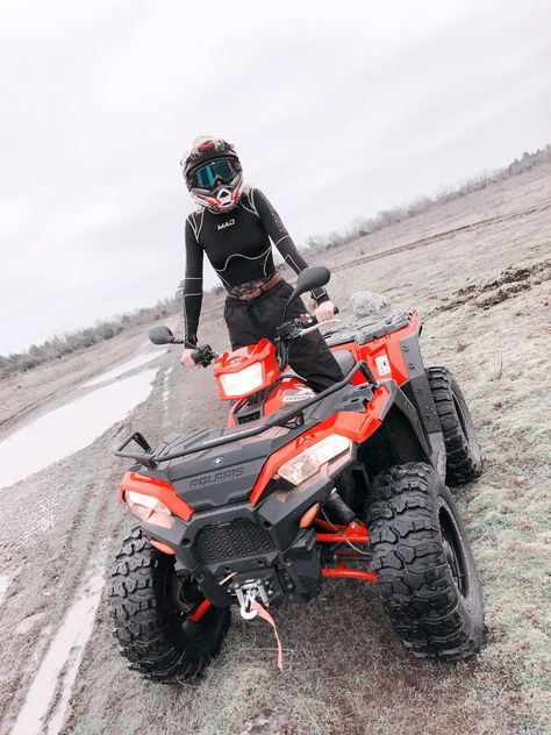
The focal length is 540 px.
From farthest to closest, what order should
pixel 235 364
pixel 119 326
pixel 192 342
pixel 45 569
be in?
1. pixel 119 326
2. pixel 45 569
3. pixel 192 342
4. pixel 235 364

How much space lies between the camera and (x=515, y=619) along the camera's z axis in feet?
7.82

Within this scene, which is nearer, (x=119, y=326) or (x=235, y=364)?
(x=235, y=364)

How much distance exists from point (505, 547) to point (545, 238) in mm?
9358

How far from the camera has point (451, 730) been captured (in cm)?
201

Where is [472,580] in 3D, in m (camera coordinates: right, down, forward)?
(0.93, 1.01, 2.55)

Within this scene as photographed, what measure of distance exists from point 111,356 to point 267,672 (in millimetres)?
19693

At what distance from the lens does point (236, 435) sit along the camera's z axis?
7.65 feet

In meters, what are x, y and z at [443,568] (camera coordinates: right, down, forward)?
(0.68, 0.81, 2.17)

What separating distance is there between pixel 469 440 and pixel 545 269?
5545 millimetres

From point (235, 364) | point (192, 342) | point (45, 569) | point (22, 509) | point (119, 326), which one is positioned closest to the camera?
point (235, 364)

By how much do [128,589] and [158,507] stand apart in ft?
1.54

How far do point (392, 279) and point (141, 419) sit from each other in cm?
804

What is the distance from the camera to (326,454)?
7.27 feet

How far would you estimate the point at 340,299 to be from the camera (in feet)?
45.8

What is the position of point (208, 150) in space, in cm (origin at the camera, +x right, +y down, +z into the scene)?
(-39, -127, 316)

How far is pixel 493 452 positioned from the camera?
385 cm

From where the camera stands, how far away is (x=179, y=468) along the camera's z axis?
2344 mm

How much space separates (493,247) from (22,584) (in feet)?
36.9

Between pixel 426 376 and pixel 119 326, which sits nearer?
pixel 426 376

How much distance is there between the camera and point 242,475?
7.15 ft

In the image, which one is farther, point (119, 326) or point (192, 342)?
point (119, 326)

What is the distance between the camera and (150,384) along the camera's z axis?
1152cm
